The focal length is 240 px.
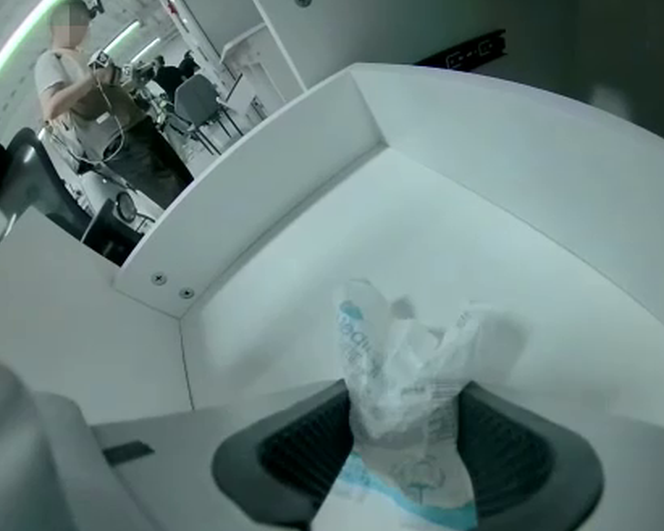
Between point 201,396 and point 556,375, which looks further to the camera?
point 201,396

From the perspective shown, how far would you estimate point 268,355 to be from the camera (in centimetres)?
17.7

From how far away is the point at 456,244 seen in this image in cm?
14.4

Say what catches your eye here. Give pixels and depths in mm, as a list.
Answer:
- drawer (273, 173): 213 mm

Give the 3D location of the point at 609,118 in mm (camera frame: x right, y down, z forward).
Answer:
(96, -56, 42)

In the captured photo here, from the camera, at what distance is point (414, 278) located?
0.488 feet

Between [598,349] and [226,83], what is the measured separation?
2.54 meters

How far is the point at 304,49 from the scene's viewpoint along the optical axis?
17.5 cm

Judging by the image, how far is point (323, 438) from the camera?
0.08 meters

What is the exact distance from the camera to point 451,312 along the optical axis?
126 mm

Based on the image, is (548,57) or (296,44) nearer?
(296,44)

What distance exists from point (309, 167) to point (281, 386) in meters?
0.18

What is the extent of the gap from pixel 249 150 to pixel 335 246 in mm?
106

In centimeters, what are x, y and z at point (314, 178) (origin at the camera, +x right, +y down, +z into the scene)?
(-1.9, -8.3, 23.1)

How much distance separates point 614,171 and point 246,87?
5.447ft

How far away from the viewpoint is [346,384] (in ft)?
0.31

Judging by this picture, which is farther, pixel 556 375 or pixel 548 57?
pixel 548 57

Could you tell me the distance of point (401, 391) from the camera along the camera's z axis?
82 millimetres
